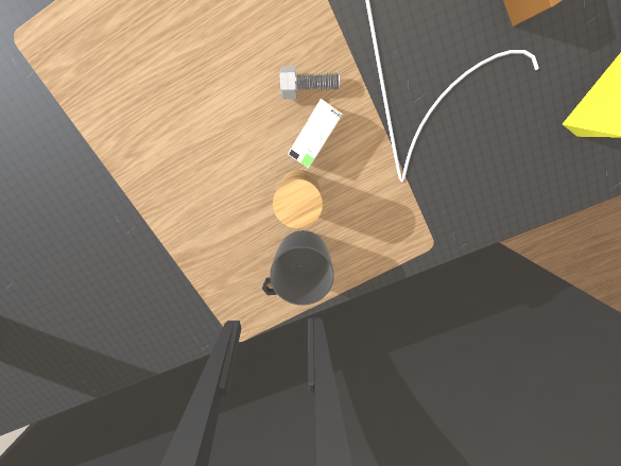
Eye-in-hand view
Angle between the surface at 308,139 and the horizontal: 0 degrees
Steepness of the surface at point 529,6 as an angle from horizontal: 90 degrees
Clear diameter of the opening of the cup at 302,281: 62 millimetres
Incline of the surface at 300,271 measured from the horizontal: 0 degrees
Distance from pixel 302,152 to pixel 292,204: 59 millimetres
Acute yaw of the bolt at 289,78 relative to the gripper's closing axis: 0 degrees
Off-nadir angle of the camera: 16 degrees
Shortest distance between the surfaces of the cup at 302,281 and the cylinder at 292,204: 22 millimetres
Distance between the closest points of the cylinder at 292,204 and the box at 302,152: 7 millimetres
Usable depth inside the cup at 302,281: 59 millimetres
